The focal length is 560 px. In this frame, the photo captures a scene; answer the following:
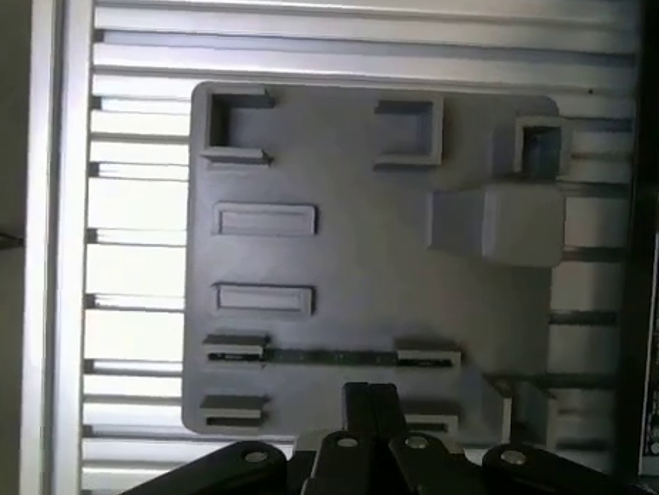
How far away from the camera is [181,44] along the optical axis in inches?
13.11

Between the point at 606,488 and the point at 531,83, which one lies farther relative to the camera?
the point at 531,83

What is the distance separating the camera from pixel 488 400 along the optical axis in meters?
0.323

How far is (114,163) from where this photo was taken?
1.104ft

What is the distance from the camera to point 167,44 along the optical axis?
33.3 centimetres

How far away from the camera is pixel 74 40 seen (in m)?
0.331

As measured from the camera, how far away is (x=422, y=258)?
0.332 meters

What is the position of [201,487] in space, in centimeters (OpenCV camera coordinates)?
(-2.0, 3.8, 9.1)

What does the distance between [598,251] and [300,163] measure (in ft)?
0.622

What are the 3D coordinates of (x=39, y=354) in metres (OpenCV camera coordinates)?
(-0.176, 0.065, 0.339)

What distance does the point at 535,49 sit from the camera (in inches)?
13.15

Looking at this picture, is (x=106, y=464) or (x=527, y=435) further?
(x=106, y=464)

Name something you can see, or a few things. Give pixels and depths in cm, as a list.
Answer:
- grey holder plate (344, 258): 33.0 cm

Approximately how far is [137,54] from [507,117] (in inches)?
8.82

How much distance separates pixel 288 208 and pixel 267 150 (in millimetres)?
38

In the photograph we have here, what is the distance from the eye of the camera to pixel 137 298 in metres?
0.341

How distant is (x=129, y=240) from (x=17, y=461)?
3.802 ft

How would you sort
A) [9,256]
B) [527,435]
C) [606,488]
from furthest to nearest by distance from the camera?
1. [9,256]
2. [527,435]
3. [606,488]
